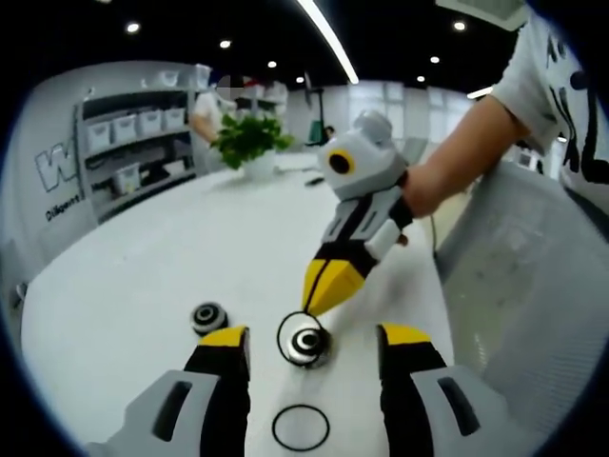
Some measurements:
<question>what is distance between the white desk seen at (143, 276) and the metal wheel seen at (304, 344)
(in mm)</question>
<answer>308 millimetres</answer>
<question>how far between pixel (150, 144) and pixel (324, 337)
(in mm)</question>
<answer>2869 millimetres</answer>
<question>Can you tell how much farther the camera is from pixel (150, 144) than from the metal wheel seen at (304, 344)? (in mm)</question>
<answer>1613 millimetres</answer>
<question>In terms of distance from the camera, does the white desk seen at (143, 276) exceed pixel (184, 336)?</question>
<answer>yes</answer>
<question>Of pixel (175, 259) and pixel (422, 373), which sits deeper in the scene?</question>
<answer>pixel (175, 259)</answer>
<question>Which is closer: pixel (363, 394), pixel (301, 199)?</question>
<answer>pixel (363, 394)</answer>
<question>Find the distance between pixel (324, 337) and the camera. (in mm)</question>
<answer>160 millimetres</answer>
